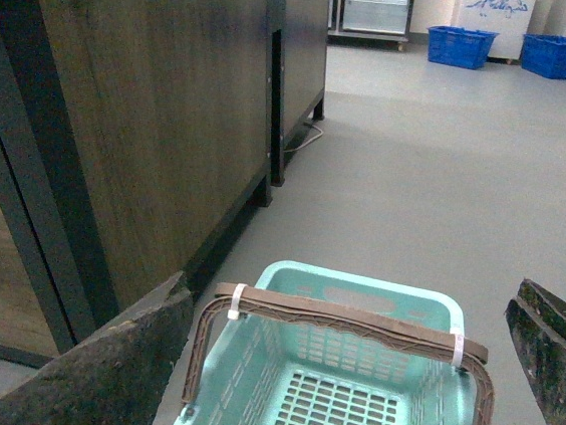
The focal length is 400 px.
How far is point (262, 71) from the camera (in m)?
0.927
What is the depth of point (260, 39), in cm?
88.3
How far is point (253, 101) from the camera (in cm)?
89.8
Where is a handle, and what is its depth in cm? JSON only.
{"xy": [348, 317], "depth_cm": 37.1}
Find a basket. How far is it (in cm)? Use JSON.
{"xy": [358, 288], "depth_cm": 57.7}
